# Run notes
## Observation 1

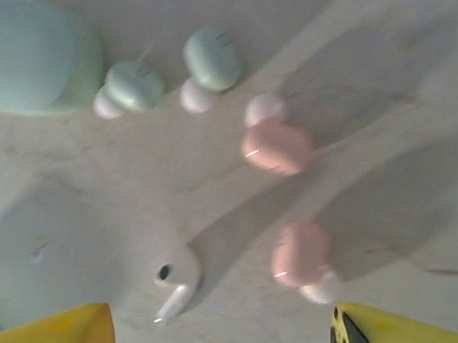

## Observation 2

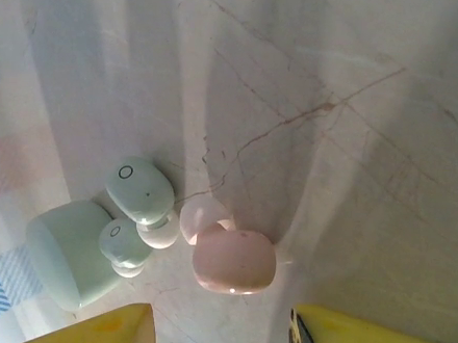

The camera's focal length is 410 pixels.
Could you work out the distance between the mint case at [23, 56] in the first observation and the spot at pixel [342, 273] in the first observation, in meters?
Approximately 0.131 m

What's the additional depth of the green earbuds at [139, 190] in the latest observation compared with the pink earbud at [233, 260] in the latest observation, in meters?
Approximately 0.021 m

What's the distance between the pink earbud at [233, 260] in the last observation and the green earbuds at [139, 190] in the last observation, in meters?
Approximately 0.035 m

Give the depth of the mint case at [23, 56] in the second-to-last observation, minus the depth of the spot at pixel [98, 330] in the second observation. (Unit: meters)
0.063 m

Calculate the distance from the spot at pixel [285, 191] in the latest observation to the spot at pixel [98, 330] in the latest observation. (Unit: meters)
Approximately 0.045 m

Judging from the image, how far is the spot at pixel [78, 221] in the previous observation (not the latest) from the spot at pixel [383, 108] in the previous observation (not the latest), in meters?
Approximately 0.125 m

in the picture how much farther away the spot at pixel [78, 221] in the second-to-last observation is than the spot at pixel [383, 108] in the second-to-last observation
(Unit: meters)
Approximately 0.040 m

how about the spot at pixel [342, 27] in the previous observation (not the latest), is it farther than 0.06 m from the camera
Yes

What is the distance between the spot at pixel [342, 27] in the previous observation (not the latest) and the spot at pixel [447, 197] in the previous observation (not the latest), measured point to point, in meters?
Approximately 0.062 m

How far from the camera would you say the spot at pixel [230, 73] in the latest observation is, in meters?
Approximately 0.083 m

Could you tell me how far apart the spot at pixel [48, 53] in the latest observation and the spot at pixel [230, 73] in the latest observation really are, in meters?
Approximately 0.096 m

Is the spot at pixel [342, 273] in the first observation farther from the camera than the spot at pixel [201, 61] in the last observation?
Yes

